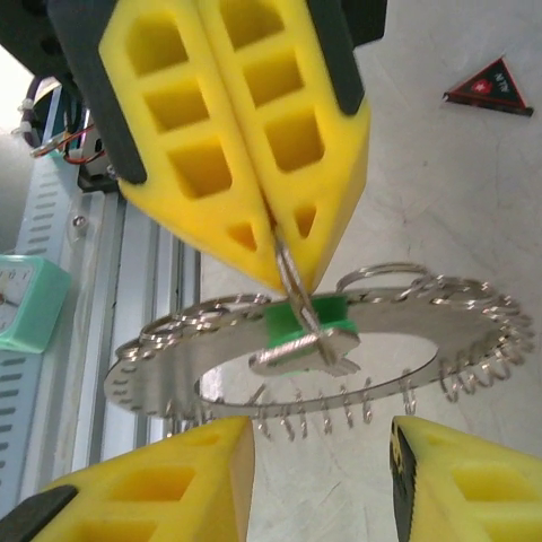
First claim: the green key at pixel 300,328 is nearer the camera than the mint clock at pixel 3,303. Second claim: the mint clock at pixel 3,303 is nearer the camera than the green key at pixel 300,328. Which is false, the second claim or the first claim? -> The second claim.
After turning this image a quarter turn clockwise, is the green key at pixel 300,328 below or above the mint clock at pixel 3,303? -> Below.
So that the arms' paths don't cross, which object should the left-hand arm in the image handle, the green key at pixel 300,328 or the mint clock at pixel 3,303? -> The mint clock.
